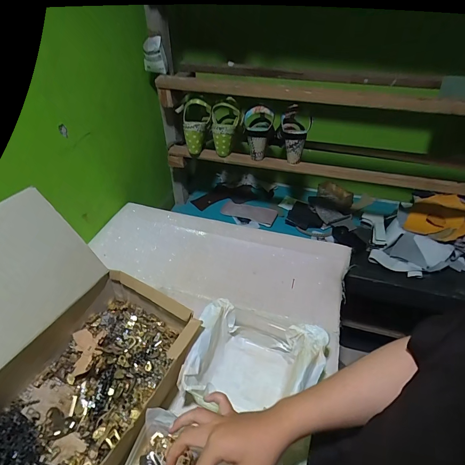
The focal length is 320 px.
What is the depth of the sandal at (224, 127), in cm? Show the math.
Opposite edges: (226, 98), (227, 155)
True span ≈ 15.6 cm
Apparent span = √((227 - 226)² + (155 - 98)²) = 57 px
Depth = focal length × true span / apparent span = 320 × 15.6 / 57 = 87.6 cm
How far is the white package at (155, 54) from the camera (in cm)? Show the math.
Opposite edges: (155, 35), (158, 74)
True span ≈ 9.7 cm
Apparent span = √((158 - 155)² + (74 - 35)²) = 39 px
Depth = focal length × true span / apparent span = 320 × 9.7 / 39 = 79.6 cm
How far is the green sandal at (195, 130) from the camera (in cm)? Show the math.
Opposite edges: (197, 97), (194, 157)
True span ≈ 16.2 cm
Apparent span = √((197 - 194)² + (157 - 97)²) = 60 px
Depth = focal length × true span / apparent span = 320 × 16.2 / 60 = 86.4 cm
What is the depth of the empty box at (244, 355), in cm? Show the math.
Opposite edges: (192, 344), (318, 380)
True span ≈ 21.7 cm
Apparent span = √((318 - 192)² + (380 - 344)²) = 131 px
Depth = focal length × true span / apparent span = 320 × 21.7 / 131 = 53.0 cm
